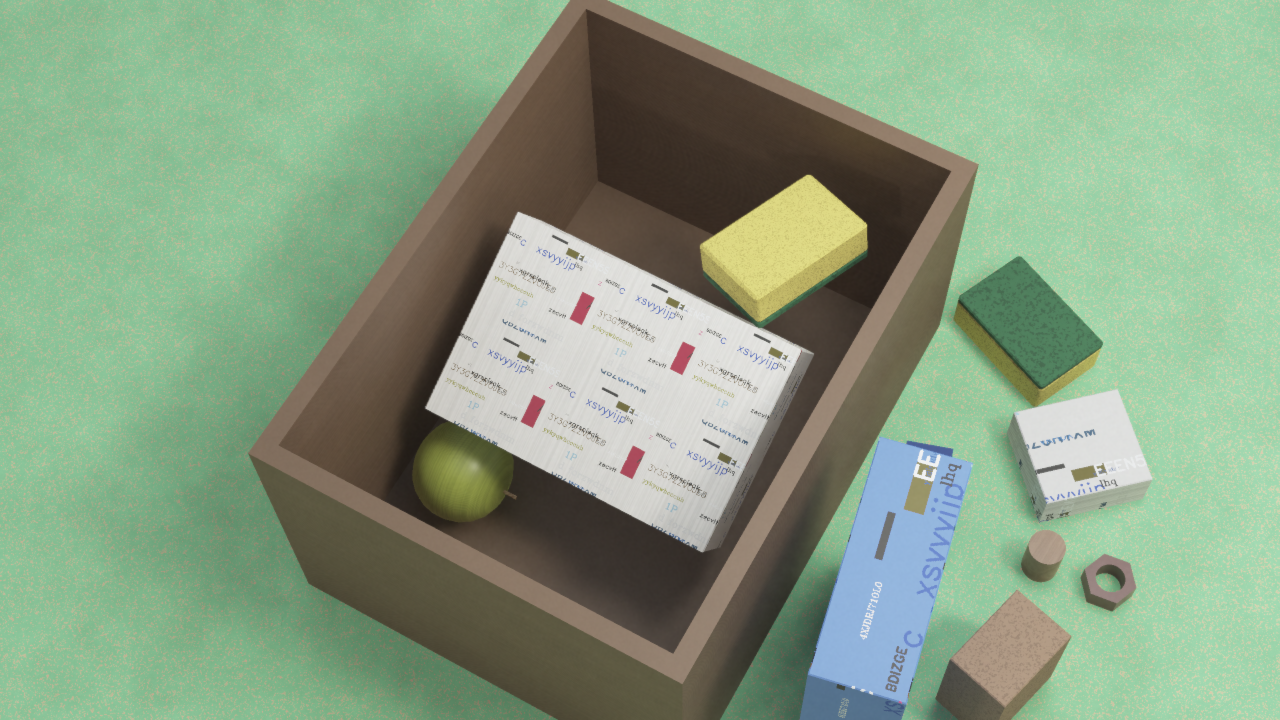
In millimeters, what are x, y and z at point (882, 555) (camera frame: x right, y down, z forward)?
(144, 116, 1175)

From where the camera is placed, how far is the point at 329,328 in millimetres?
1488

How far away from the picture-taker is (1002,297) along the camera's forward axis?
4.754 ft

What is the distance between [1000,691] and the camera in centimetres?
126.1

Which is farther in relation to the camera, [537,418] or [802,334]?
[802,334]

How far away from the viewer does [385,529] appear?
1.18 m

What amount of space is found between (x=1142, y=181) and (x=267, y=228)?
67.8 cm

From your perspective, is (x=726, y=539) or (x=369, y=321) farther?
(x=726, y=539)

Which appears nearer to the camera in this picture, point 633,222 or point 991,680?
point 991,680

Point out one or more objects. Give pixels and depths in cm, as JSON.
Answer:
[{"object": "box", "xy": [619, 382], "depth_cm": 130.3}]

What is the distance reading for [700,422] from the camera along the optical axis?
50.76 inches

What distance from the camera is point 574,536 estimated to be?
140.4cm

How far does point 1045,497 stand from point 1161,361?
6.48 inches

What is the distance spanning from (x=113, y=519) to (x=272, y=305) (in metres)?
0.20

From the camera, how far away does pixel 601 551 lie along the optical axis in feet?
4.59

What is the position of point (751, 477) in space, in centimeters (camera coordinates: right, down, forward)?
(7.5, 7.9, 132.5)

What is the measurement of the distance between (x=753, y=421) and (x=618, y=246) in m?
0.28

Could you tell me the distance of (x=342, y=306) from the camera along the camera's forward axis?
4.910 ft
